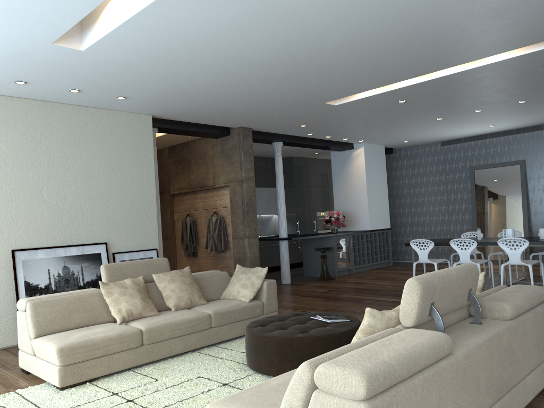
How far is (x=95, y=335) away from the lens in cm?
412

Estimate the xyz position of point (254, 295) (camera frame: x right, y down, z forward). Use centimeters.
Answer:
(-20, 104, 538)

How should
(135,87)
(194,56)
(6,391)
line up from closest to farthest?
(6,391) → (194,56) → (135,87)

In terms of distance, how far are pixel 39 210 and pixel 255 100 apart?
125 inches

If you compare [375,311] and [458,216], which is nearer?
[375,311]

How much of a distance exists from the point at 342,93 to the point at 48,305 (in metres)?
4.50

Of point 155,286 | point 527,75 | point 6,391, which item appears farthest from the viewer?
point 527,75

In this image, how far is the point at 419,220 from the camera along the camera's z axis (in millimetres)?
12105

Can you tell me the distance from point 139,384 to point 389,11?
374 centimetres

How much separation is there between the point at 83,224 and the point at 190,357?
8.85 feet

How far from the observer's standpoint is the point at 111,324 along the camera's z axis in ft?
14.9

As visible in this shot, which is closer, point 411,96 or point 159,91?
point 159,91

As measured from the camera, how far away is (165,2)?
3588 mm

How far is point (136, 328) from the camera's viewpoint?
172 inches

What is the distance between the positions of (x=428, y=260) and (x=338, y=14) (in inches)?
212

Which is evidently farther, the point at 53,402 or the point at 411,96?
the point at 411,96

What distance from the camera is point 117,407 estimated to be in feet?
11.1

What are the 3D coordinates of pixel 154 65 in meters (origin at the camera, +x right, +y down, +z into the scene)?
(-1.24, -1.46, 4.95)

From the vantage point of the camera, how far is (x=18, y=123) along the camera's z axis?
5767mm

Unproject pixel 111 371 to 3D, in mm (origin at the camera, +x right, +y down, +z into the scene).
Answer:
(-1399, 1454, 4100)

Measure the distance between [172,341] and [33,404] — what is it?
4.34 feet

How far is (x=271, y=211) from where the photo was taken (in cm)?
1258

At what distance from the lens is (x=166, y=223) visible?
33.2 feet
